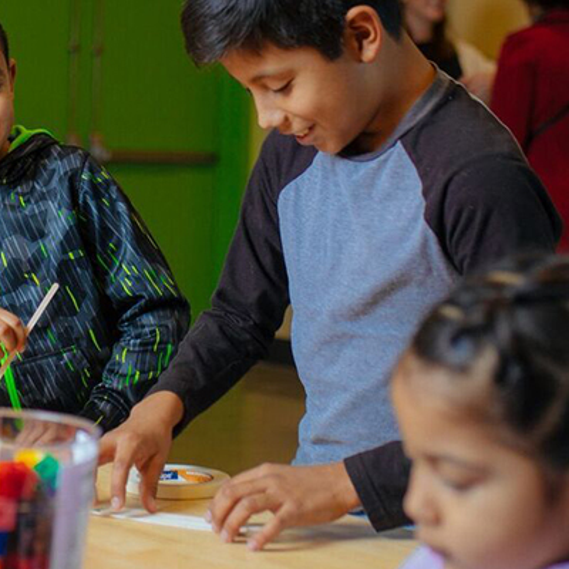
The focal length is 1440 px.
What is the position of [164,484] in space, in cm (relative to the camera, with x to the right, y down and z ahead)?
(-13, 22, 157)

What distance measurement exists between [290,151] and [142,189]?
5213mm

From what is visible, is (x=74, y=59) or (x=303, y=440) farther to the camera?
(x=74, y=59)

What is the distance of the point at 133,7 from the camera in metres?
6.77

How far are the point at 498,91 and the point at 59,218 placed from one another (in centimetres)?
320

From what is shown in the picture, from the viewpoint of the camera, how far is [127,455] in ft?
4.99

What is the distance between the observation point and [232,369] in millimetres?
1778

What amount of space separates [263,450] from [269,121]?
3.71 meters

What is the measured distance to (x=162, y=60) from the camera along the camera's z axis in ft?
22.7

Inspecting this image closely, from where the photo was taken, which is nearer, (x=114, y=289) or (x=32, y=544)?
(x=32, y=544)

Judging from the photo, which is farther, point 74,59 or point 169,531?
point 74,59

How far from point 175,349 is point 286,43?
741mm

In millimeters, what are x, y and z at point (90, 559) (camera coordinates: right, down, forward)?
(-180, 256, 1337)

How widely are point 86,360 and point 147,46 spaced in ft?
16.2

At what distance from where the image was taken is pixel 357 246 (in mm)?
1613

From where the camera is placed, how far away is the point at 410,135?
61.8 inches

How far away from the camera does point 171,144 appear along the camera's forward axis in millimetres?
7019

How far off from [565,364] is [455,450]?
0.09m

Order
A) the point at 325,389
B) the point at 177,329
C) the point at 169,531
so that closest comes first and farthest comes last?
the point at 169,531 < the point at 325,389 < the point at 177,329

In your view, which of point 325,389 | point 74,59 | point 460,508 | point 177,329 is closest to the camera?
point 460,508

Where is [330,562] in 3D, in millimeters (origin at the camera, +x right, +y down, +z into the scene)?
(44, 263, 1363)

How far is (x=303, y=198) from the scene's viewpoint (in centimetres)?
170

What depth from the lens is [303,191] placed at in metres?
1.71
